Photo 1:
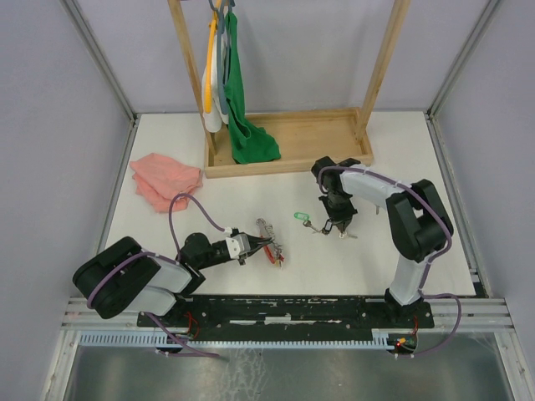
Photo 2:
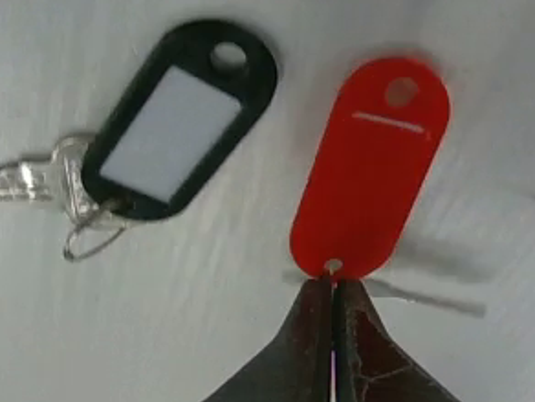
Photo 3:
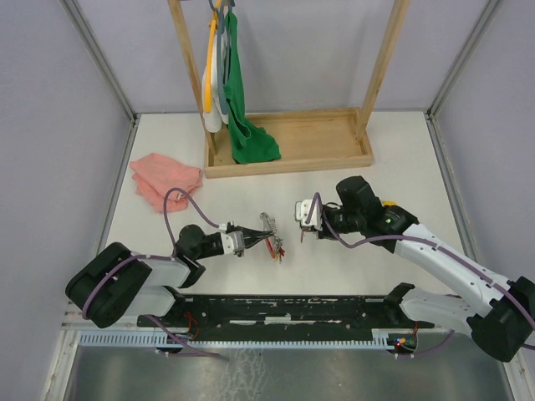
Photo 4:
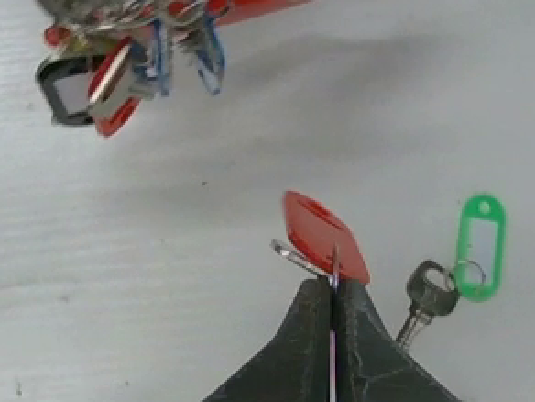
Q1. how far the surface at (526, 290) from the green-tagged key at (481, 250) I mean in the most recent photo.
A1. Around 30 mm, point to point.

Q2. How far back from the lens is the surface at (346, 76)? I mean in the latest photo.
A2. Depth: 319 mm.

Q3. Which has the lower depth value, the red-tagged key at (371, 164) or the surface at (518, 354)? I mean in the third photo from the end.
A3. The red-tagged key at (371, 164) is nearer the lens.

